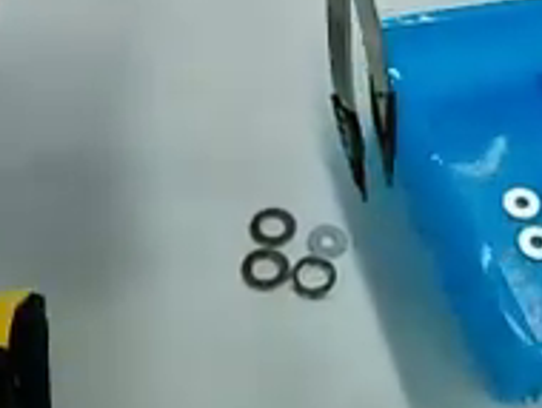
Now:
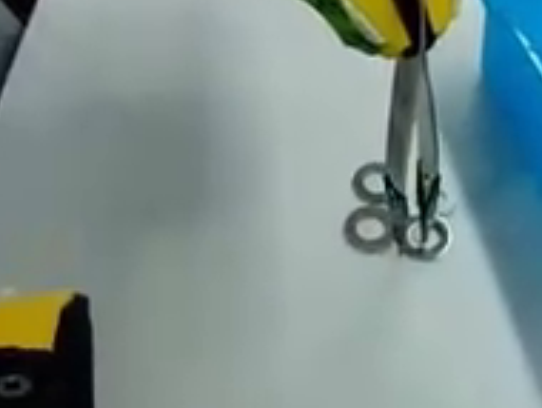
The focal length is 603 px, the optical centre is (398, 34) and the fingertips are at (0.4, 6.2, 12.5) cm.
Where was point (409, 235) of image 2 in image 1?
[301, 275]
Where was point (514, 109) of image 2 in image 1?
[401, 160]
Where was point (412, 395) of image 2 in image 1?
out of view
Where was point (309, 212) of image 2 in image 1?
[211, 254]
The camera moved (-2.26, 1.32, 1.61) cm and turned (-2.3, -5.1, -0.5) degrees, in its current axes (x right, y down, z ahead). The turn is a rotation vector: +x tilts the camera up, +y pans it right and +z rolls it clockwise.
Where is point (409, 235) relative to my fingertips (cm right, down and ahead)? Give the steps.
In image 1: (301, 275)
Lens distortion: too large to triangulate
Depth by eye ≈ 20.7 cm
Right of the camera ≈ 0.4 cm
Down from the camera ≈ 7.2 cm
From the fingertips = (right, down, depth) − fingertips = (0.4, 7.2, 20.7) − (0.4, 6.2, 12.5) = (0.0, 1.0, 8.2) cm
Is that point where the fingertips would close? no
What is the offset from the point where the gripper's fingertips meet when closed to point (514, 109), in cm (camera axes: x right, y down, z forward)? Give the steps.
In image 1: (401, 160)
Lens distortion: small
Without the rotation = (401, 160) rotated by (2.3, 5.1, 0.5) degrees = (454, 136)
Shift in x = 454 − 514 = -60 px
Pixels from centre = 454 − 398 = 56 px
Depth = (focal length × move right − pixels from centre × move ahead) ÷ shift = (603 × (-2.26) − 56 × 1.61) ÷ (-60) = (-1362.78 − 90.16) ÷ (-60) = -1452.94 ÷ (-60) = 24.2 cm
Right of the camera = (x − centre x) × depth ÷ focal length = (514 − 398) × 24.2 ÷ 603 = 4.7 cm
Down from the camera = (y − centre y) × depth ÷ focal length = (109 − 34) × 24.2 ÷ 603 = 3.0 cm
From the fingertips = (right, down, depth) − fingertips = (4.7, 3.0, 24.2) − (0.4, 6.2, 12.5) = (4.3, -3.2, 11.7) cm
Is that point where the fingertips would close? no
